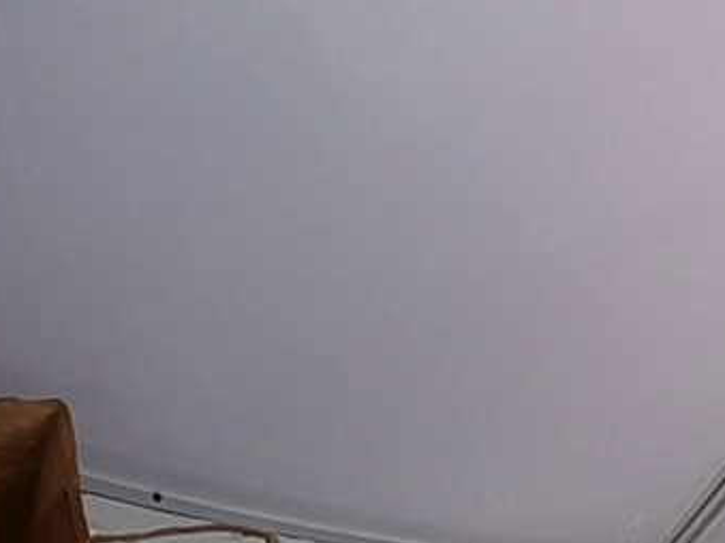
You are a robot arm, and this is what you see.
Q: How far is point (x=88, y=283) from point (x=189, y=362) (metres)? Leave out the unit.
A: 0.125
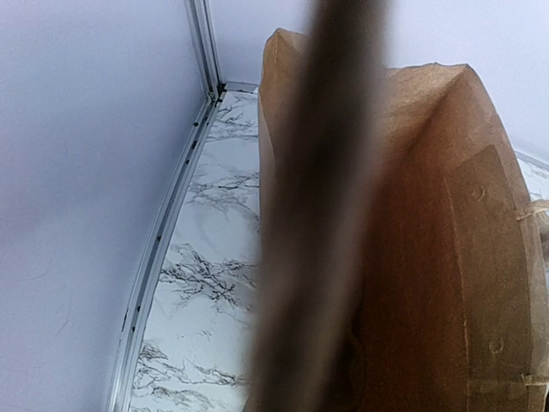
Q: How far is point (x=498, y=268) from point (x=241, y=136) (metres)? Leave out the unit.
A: 0.435
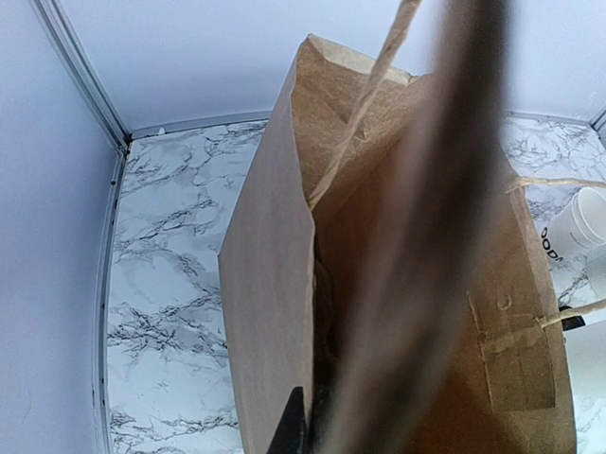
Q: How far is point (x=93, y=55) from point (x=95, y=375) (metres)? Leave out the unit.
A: 0.507
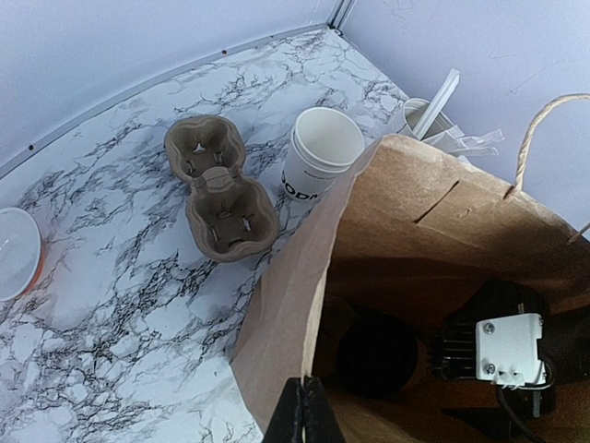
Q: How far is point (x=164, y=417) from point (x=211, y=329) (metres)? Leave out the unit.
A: 0.127
